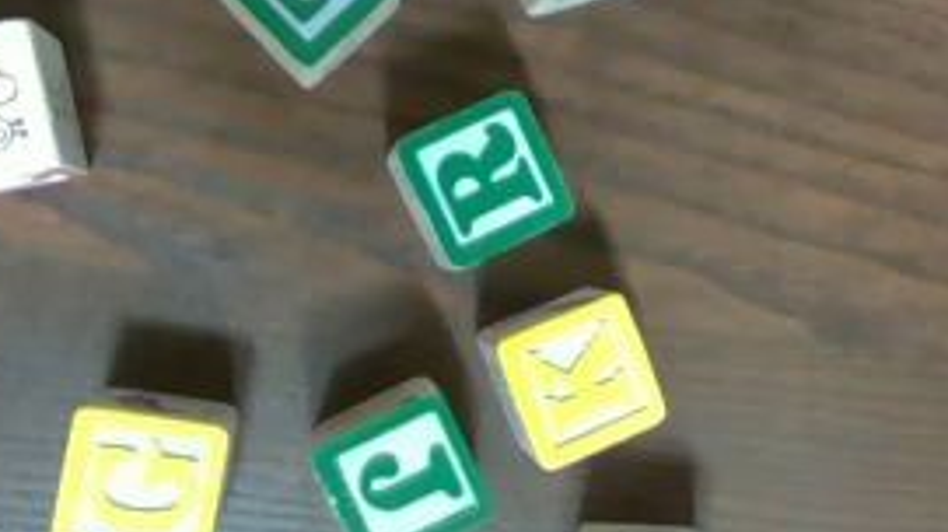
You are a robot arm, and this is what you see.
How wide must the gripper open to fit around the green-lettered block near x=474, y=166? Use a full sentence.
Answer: Width-wise, the green-lettered block near x=474, y=166 comes in at 32 millimeters.
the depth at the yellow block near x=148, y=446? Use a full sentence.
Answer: From where the picture was taken, the yellow block near x=148, y=446 is about 224 millimeters away.
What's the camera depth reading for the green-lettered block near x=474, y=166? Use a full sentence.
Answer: By my estimate, the green-lettered block near x=474, y=166 is 240 millimeters from the camera.
